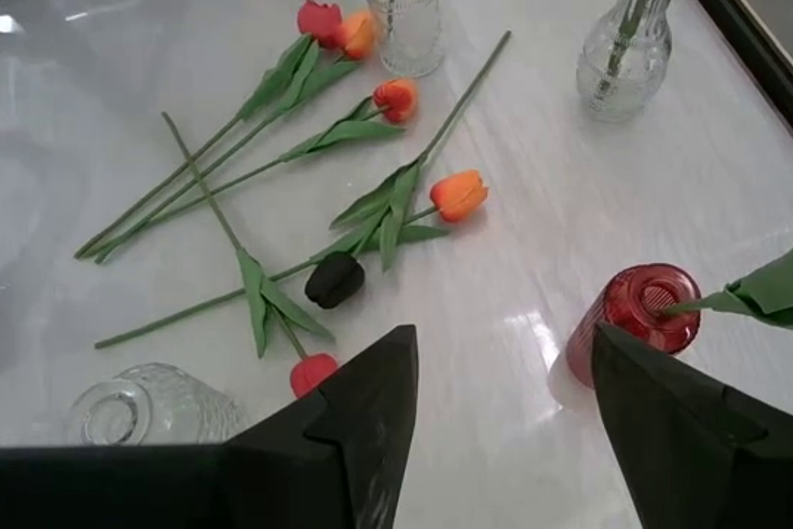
How far should the jaws open to grab the orange tulip near (459,191)?
Answer:
41 millimetres
Estimate the camera's range to the orange tulip near (459,191).
Answer:
374 millimetres
Which one is less deep in the scene, the red vase near (656,285) or the red tulip near (309,368)?
Answer:
The red vase
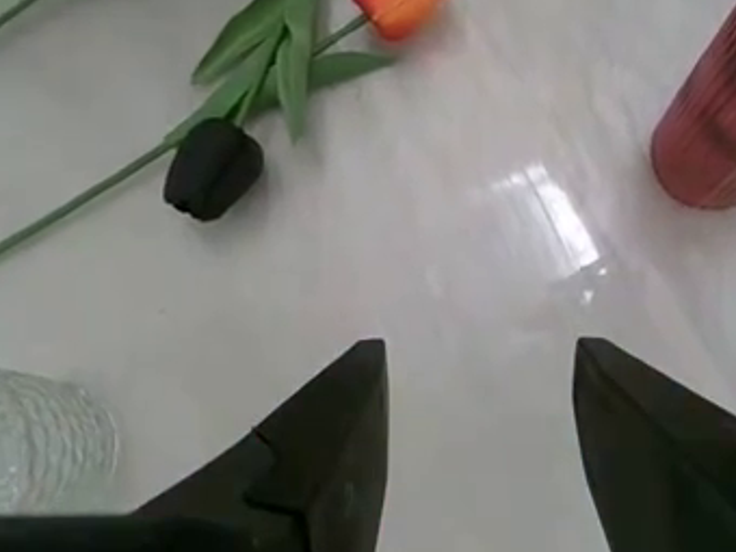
How far should the jaws open to grab the black tulip near (217,165)?
Answer:
32 millimetres
Estimate the camera's range to the black tulip near (217,165).
Answer:
292 millimetres
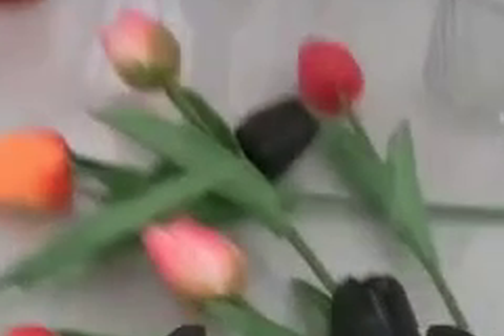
How far should the jaws open to grab the pink tulip near (194,255)?
Answer:
34 millimetres
Estimate the camera's range to the pink tulip near (194,255).
Answer:
268 millimetres
